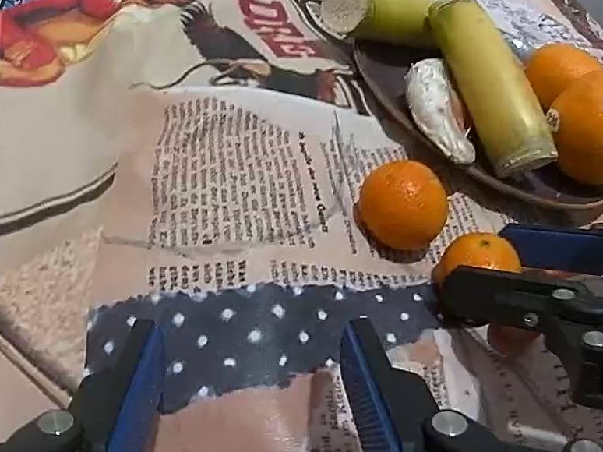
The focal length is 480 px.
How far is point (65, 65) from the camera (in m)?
0.261
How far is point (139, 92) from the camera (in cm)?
22.6
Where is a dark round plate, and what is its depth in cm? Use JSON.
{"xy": [381, 65], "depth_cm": 26.0}
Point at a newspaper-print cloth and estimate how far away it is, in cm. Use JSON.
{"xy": [156, 138], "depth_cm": 20.6}
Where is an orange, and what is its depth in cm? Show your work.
Pixel: (403, 205)
Edge pixels: (402, 160), (402, 249)
Apparent size = 249 - 160 = 89 px
Physical size: about 3.5 cm
Distance from the camera = focal length * physical size / apparent size = 480 * 3.5 / 89 = 18.9 cm
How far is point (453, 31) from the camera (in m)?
0.238
